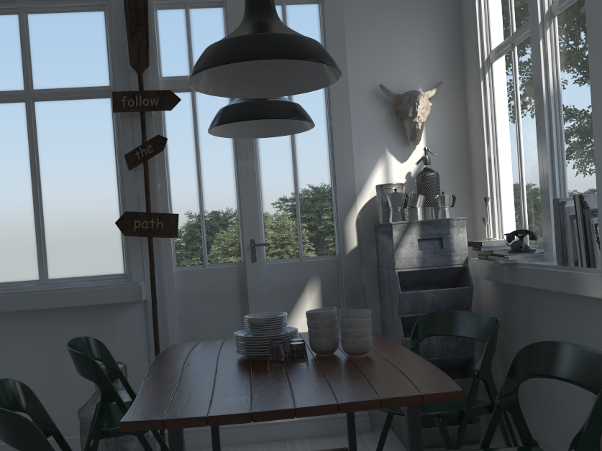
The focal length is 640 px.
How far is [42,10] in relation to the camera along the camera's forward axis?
15.6 ft

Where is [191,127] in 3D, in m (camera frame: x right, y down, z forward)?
(-0.82, -0.73, 4.81)

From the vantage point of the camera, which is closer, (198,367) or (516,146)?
(198,367)

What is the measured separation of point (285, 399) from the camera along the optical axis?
2107mm

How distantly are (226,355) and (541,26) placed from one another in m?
2.52

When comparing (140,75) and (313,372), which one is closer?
(313,372)

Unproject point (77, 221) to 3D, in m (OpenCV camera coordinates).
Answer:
(-1.65, -0.03, 4.73)

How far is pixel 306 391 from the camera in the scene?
87.0 inches

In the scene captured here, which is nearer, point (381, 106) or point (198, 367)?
point (198, 367)

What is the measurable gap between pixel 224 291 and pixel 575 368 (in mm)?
2936

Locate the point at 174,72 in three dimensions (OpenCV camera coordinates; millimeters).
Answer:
(-942, -1142, 4812)

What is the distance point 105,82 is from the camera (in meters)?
4.77

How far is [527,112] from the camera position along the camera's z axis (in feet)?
13.1

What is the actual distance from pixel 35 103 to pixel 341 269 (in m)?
2.56

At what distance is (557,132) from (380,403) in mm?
2257

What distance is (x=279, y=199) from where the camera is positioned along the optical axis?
4.85 m

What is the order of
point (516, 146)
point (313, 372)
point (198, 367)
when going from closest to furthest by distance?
point (313, 372)
point (198, 367)
point (516, 146)

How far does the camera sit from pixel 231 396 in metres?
2.23

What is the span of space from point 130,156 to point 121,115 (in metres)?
0.33

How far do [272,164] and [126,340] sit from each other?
170 cm

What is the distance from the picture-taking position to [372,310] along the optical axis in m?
4.82

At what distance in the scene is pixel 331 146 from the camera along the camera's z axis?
484 cm

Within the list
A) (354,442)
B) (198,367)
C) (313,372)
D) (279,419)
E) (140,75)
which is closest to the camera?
(279,419)
